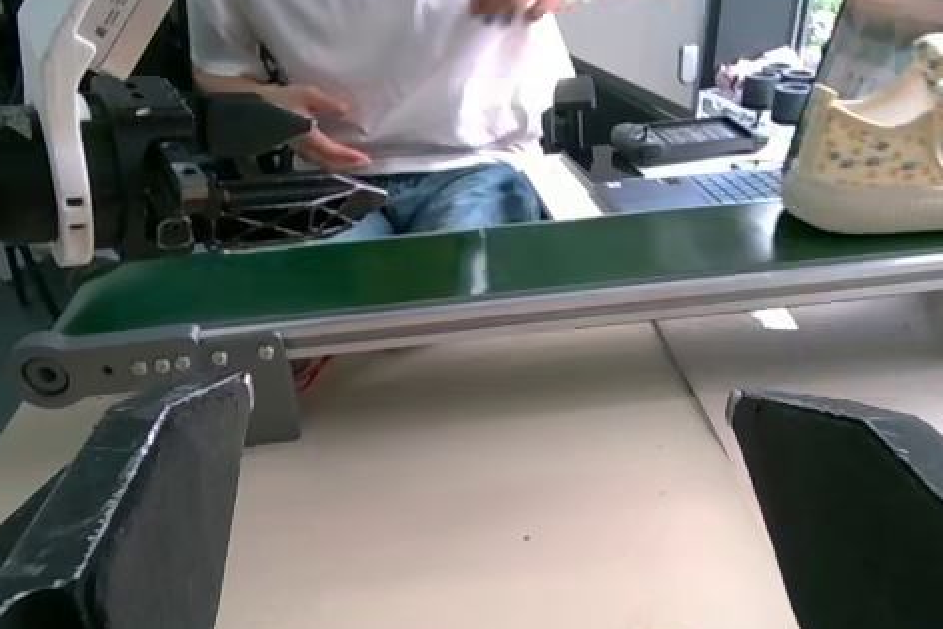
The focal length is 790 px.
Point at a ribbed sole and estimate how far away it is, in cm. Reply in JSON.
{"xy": [862, 210], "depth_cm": 37.3}
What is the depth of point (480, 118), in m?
0.986
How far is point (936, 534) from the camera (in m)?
0.067
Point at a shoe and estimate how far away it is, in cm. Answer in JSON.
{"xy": [930, 154], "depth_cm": 36.4}
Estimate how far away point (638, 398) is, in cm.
41.0
